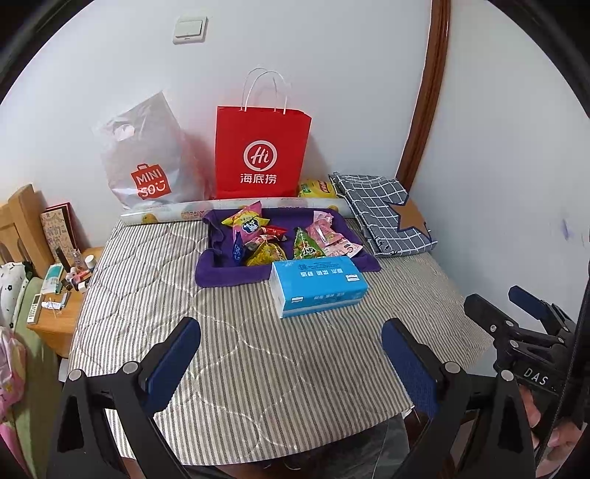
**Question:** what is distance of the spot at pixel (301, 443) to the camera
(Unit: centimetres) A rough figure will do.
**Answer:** 22cm.

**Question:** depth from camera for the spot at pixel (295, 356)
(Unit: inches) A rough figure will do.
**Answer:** 13in.

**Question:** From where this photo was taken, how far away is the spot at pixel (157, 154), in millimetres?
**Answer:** 408mm.

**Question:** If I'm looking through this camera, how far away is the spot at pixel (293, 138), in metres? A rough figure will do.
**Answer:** 0.51m.

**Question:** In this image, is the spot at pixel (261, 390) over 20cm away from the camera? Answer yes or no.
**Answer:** Yes.

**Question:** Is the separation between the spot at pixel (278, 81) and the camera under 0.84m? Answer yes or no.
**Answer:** Yes.

